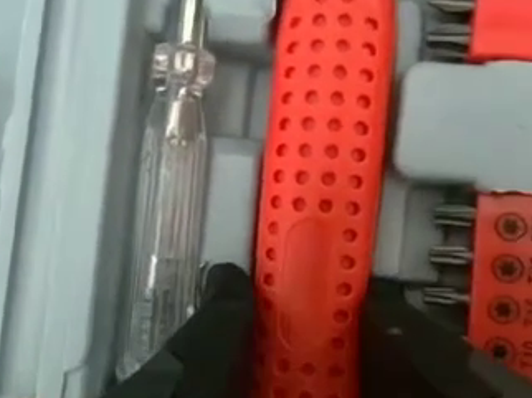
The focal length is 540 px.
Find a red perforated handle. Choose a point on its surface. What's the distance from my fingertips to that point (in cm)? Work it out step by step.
Where the fingertips would meet: pixel (306, 309), depth ≈ 11.0 cm
Red perforated handle: pixel (313, 162), depth ≈ 9.2 cm
Ahead = object depth - fingertip depth = 9.2 - 11.0 = -1.8 cm
Right of the fingertips ≈ -0.1 cm
Down from the fingertips ≈ -2.8 cm
Straight-line distance = sqrt(ahead^2 + right^2 + down^2) = sqrt((-1.8)^2 + (-0.1)^2 + (-2.8)^2) = 3.3 cm
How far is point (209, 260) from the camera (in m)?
0.099
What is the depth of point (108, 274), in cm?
9.8
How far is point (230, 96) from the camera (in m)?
0.105
